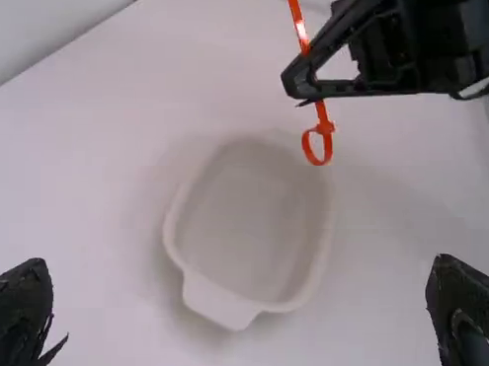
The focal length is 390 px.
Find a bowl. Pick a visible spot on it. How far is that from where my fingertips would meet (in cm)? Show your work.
Where the fingertips would meet: at (240, 277), depth ≈ 9.5 cm
Bowl: at (210, 291), depth ≈ 29.7 cm
Forward = object depth − fingertip depth = 29.7 − 9.5 = 20.2 cm
Right of the fingertips ≈ -2.2 cm
Down from the fingertips ≈ 8.4 cm
Distance = √(forward² + right² + down²) = √(20.2² + (-2.2)² + 8.4²) = 22.0 cm
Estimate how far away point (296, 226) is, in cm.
41.1
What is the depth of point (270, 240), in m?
0.390
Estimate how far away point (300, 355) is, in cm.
31.9
